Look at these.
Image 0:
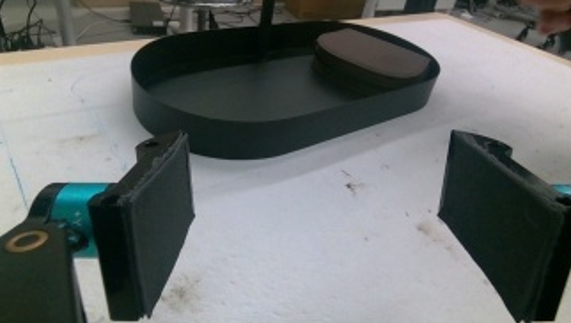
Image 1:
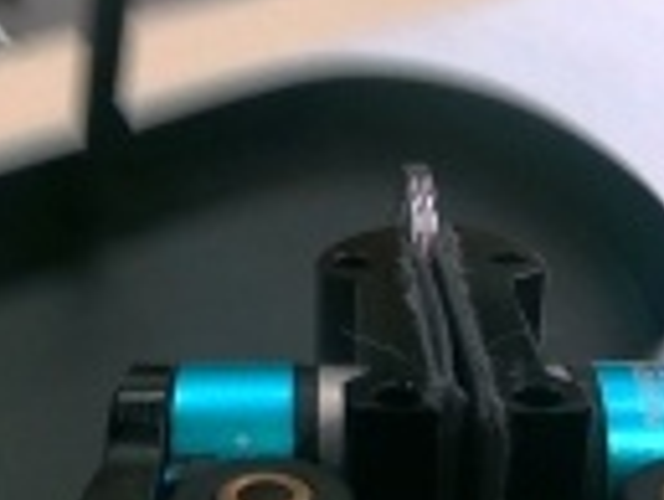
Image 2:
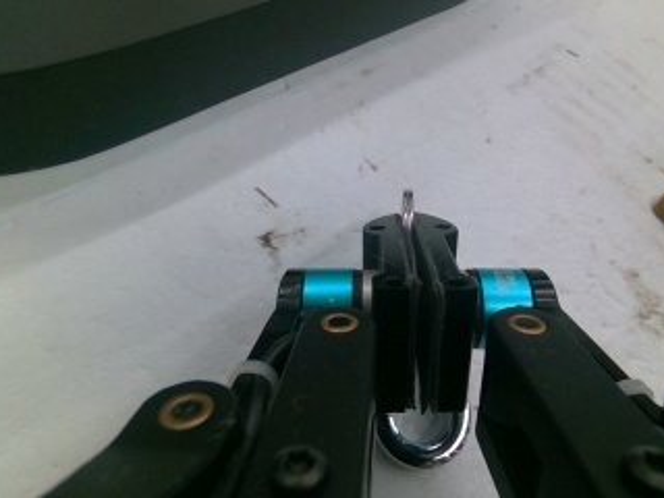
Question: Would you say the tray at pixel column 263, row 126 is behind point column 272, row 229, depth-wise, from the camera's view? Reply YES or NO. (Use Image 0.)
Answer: YES

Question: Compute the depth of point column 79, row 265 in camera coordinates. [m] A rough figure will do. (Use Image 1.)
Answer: 0.32 m

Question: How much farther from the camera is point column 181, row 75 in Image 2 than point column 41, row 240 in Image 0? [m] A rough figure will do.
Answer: 0.06 m

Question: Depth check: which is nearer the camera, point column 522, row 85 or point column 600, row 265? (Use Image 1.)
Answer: point column 600, row 265

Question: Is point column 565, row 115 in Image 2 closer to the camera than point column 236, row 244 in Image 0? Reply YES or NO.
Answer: YES

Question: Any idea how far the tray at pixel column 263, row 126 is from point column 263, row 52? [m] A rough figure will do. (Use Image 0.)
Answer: 0.16 m

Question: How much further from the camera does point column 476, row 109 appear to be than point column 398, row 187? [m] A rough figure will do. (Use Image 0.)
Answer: 0.12 m

